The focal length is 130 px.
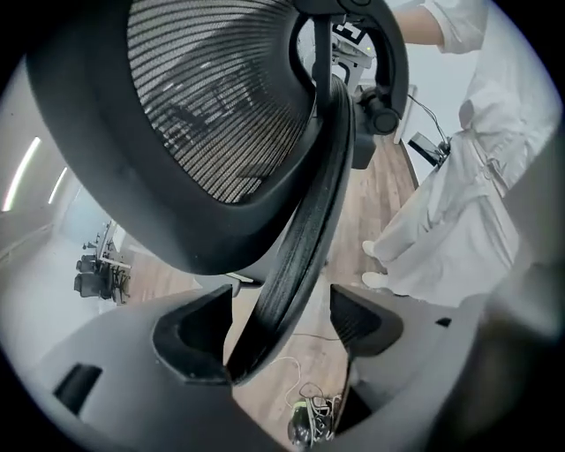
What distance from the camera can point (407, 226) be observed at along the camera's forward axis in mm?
434

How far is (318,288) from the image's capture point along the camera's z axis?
86.9 cm

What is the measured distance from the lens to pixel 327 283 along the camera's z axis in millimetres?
870
